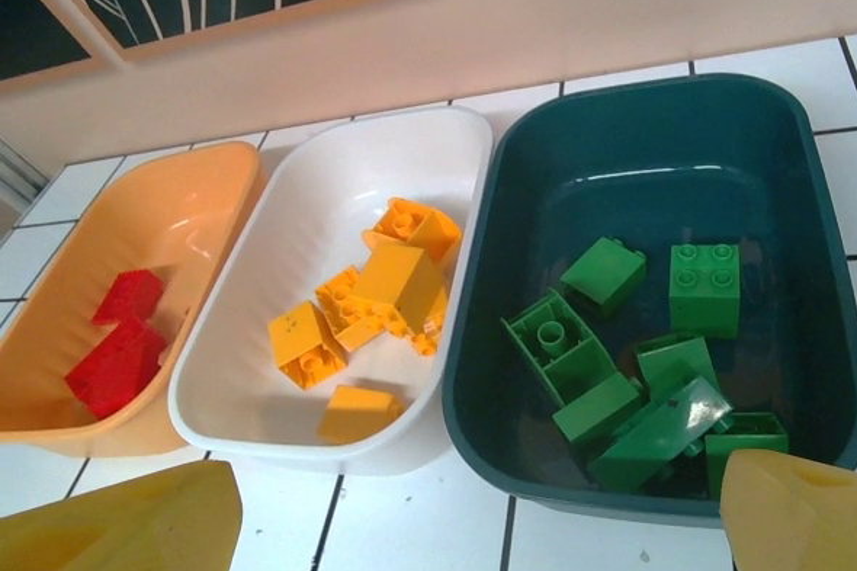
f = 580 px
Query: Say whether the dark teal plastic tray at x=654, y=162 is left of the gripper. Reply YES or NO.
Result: NO
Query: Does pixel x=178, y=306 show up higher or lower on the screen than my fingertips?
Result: higher
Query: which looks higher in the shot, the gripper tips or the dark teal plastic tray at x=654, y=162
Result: the dark teal plastic tray at x=654, y=162
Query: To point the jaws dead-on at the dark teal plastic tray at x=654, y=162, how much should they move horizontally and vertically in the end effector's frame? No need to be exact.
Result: 0.12 meters to the right, 0.03 meters down
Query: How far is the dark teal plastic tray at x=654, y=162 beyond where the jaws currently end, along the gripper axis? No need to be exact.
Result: 0.30 meters
